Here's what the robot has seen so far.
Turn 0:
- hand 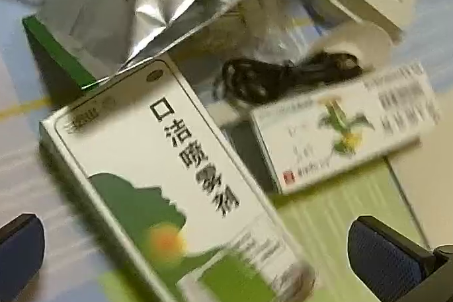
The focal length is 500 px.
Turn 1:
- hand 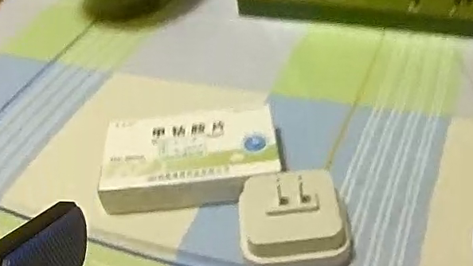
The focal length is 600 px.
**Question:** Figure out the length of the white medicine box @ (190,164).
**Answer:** 12.2 cm

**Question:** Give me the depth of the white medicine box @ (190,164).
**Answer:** 39.2 cm

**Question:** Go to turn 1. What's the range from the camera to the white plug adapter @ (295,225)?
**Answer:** 33.9 cm

